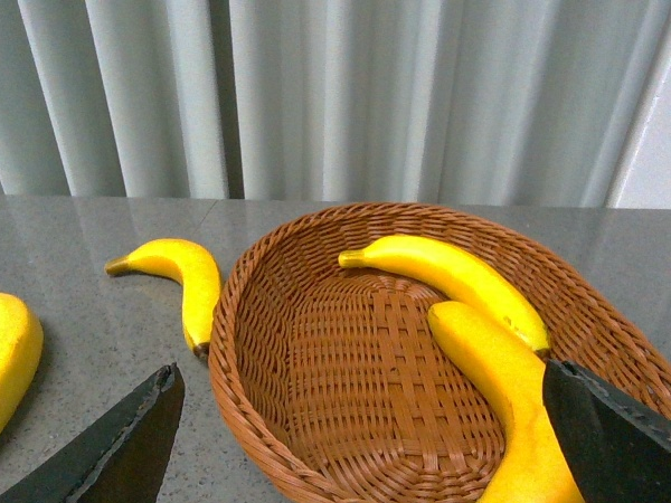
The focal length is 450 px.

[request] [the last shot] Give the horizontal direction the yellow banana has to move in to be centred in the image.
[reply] Left
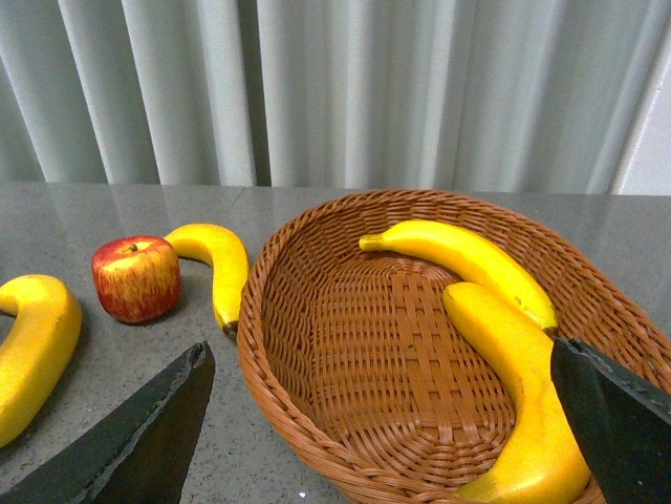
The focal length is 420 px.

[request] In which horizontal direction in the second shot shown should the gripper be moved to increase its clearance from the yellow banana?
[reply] Right
